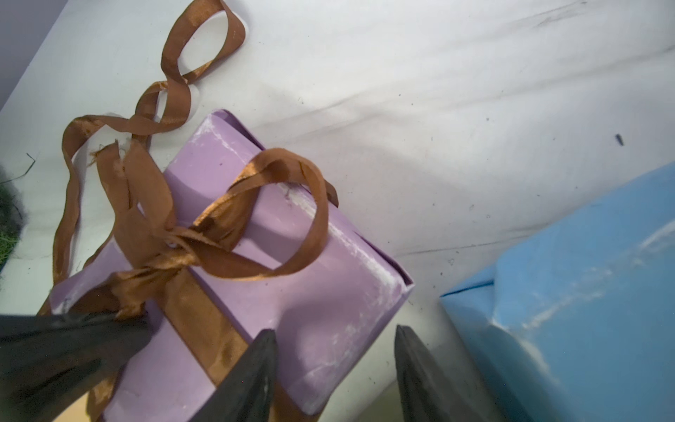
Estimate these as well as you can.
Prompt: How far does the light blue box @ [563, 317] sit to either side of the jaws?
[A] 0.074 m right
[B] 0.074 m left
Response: A

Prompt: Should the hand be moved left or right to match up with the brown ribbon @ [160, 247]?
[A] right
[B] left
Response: B

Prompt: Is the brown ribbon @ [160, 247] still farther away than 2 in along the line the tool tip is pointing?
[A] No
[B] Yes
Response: A

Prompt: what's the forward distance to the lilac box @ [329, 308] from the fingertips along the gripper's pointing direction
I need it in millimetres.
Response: 5 mm.

